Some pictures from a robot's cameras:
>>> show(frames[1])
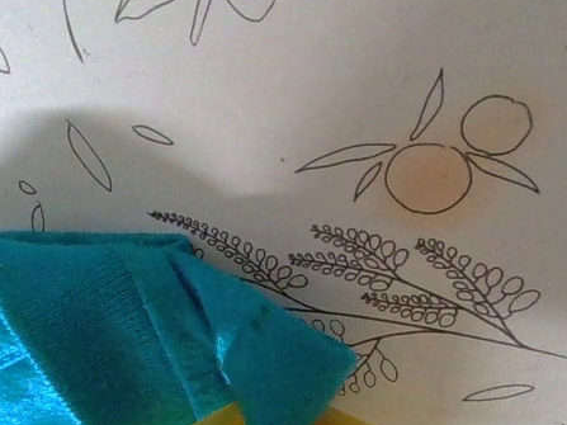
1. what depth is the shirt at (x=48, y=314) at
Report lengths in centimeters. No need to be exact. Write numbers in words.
Eight centimetres
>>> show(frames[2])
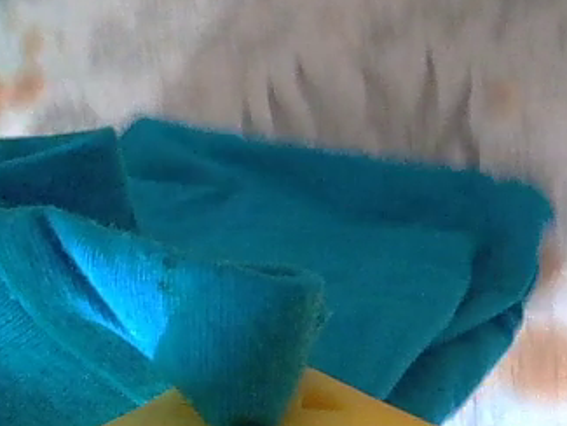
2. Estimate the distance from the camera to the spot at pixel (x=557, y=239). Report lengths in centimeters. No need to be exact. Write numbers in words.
Twenty-nine centimetres
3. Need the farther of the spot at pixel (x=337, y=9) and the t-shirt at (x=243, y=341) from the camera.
The spot at pixel (x=337, y=9)
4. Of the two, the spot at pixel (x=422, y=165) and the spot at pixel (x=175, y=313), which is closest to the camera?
The spot at pixel (x=175, y=313)
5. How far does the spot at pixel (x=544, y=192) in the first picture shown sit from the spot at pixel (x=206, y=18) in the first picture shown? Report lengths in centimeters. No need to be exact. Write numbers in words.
Five centimetres
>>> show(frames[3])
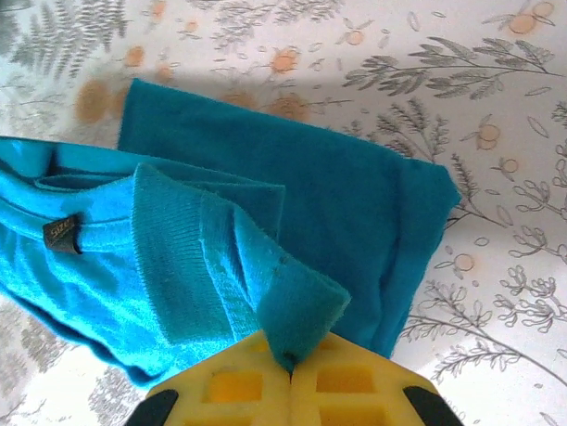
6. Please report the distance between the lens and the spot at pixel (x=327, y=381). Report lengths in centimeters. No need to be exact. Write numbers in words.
Seven centimetres
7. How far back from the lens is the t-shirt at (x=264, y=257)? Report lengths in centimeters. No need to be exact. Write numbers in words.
Eight centimetres
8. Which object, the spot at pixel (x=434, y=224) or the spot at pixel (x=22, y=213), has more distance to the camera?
The spot at pixel (x=434, y=224)
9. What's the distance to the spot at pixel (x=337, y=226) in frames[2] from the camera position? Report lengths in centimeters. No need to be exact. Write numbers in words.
Thirty-two centimetres
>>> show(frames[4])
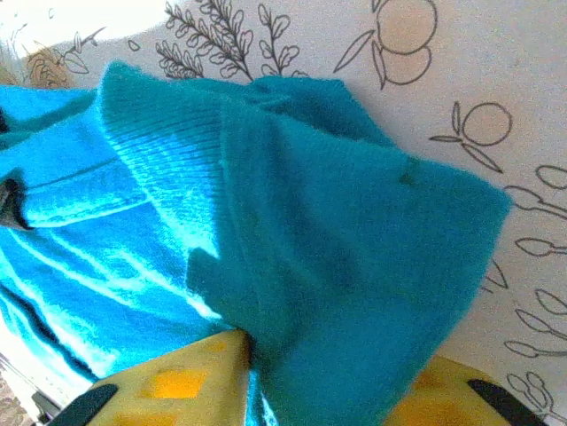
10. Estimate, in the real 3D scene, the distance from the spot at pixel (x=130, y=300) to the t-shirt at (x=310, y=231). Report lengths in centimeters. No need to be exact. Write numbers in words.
Seven centimetres
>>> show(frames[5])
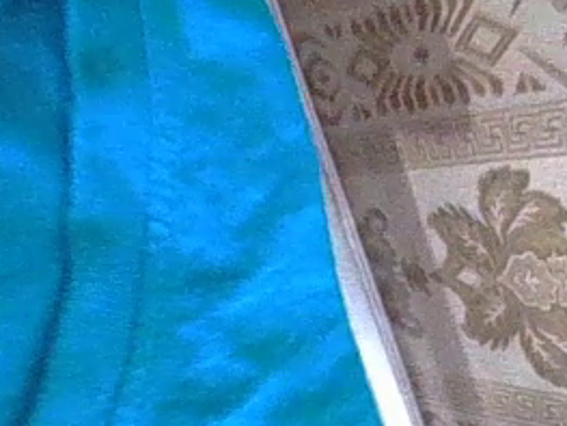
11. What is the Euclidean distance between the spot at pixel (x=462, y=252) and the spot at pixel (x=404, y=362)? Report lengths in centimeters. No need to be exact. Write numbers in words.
Six centimetres
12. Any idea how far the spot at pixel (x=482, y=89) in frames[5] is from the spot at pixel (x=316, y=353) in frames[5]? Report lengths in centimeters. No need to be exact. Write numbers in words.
Nine centimetres
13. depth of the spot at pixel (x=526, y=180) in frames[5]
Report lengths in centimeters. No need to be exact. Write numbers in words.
Twenty-two centimetres
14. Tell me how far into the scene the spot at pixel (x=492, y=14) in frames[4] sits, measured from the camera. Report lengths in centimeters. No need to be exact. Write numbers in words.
Five centimetres
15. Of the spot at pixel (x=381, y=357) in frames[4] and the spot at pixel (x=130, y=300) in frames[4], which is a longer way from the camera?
The spot at pixel (x=130, y=300) in frames[4]
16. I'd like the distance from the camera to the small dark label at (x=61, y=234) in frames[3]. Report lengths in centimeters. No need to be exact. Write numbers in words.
Thirteen centimetres
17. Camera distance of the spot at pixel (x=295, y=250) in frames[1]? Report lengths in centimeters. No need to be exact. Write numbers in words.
Eight centimetres
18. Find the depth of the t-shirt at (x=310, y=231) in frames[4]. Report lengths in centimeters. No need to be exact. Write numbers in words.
Seven centimetres
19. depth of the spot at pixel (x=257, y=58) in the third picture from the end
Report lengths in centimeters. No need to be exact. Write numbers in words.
Twenty-five centimetres
